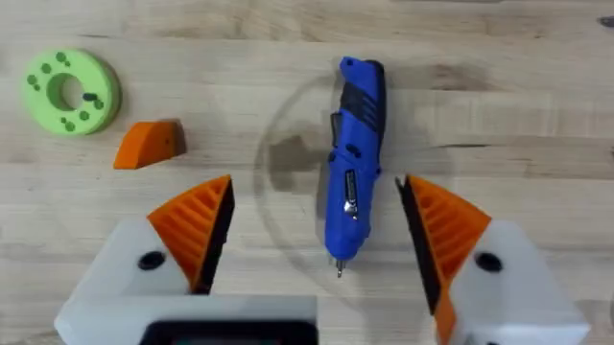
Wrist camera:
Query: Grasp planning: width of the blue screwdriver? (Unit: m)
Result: The blue screwdriver has a width of 0.053 m.
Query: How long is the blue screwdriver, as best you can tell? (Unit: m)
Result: From one end to the other, the blue screwdriver is roughly 0.224 m.
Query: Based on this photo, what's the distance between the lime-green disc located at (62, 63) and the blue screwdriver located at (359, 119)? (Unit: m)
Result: A string stretched from the lime-green disc located at (62, 63) to the blue screwdriver located at (359, 119) would measure 0.299 m.
